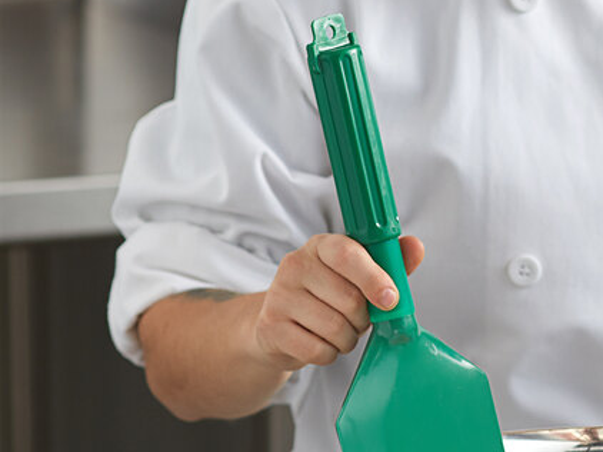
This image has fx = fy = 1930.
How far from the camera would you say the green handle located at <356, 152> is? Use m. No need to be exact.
I'd say 1.03 meters.
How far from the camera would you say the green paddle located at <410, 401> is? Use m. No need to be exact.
I'd say 1.08 meters.
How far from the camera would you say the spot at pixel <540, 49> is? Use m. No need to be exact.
I'd say 1.39 meters.
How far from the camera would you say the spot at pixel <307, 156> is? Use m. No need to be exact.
I'd say 1.42 meters.
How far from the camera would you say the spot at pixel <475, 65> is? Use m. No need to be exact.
I'd say 1.39 meters.
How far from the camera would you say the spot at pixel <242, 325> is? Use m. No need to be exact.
I'd say 1.32 meters.
